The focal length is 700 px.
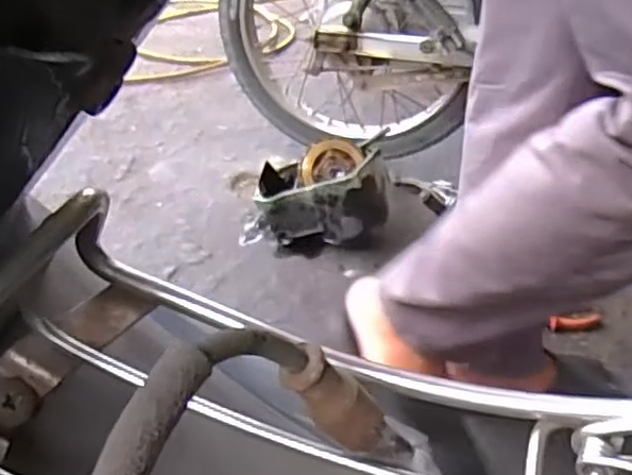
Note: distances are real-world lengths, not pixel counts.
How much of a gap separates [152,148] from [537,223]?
3.629 feet

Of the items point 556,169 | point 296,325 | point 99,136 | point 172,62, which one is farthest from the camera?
point 172,62

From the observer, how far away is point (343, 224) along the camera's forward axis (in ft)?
3.927

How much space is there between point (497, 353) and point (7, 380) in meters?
0.719

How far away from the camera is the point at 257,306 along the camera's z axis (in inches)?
43.37

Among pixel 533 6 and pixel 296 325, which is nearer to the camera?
pixel 533 6

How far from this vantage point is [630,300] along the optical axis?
117.9cm

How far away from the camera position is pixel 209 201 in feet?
4.500

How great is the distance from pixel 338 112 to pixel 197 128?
0.346m

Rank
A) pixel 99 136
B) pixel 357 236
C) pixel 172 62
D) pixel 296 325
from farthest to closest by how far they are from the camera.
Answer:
pixel 172 62 > pixel 99 136 > pixel 357 236 > pixel 296 325

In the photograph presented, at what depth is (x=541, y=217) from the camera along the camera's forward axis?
60.7 centimetres

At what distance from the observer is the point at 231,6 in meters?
1.324

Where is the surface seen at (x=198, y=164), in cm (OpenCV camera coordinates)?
(-25.2, -15.7, 150.1)

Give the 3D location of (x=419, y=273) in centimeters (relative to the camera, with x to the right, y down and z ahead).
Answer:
(10.9, 3.8, 74.6)

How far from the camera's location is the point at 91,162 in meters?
1.450

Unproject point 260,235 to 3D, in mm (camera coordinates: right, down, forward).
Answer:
(-100, -5, 1280)

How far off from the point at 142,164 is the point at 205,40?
992 mm

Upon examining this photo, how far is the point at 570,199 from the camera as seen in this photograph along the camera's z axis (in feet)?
1.893

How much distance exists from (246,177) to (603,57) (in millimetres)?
962

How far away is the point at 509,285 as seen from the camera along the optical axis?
64.7 centimetres

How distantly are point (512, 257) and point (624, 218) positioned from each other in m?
0.106

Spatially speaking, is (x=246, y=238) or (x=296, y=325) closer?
(x=296, y=325)

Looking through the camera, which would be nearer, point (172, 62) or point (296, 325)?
point (296, 325)
